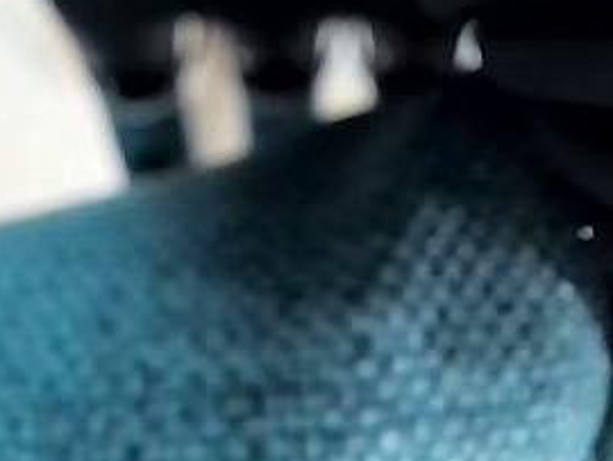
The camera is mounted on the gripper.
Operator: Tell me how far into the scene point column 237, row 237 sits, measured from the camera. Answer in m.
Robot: 0.092 m
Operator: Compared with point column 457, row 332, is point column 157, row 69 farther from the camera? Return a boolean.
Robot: true
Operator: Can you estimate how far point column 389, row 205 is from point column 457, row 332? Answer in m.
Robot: 0.018 m
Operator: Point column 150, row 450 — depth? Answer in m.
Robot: 0.081 m
